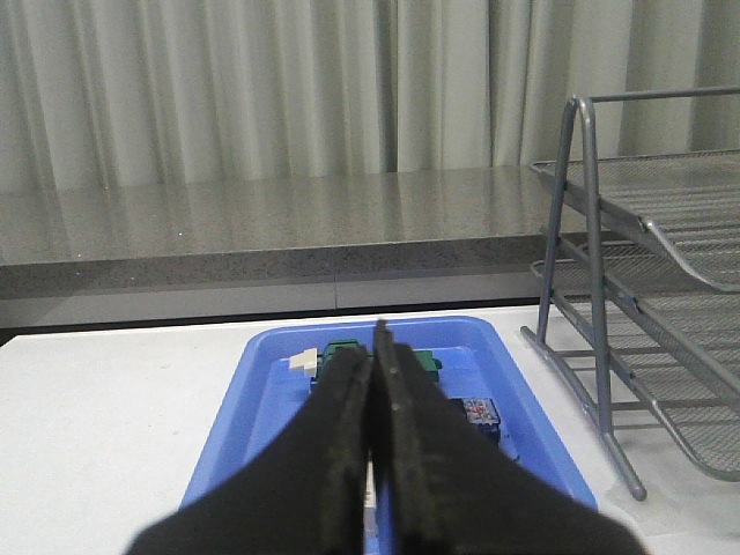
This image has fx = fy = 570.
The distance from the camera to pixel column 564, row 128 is 48 centimetres.
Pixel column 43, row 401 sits 58 centimetres from the camera.
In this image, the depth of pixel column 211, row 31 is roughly 126 centimetres.
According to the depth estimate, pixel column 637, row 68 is 127 centimetres from the camera.
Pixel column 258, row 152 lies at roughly 129 centimetres from the camera.
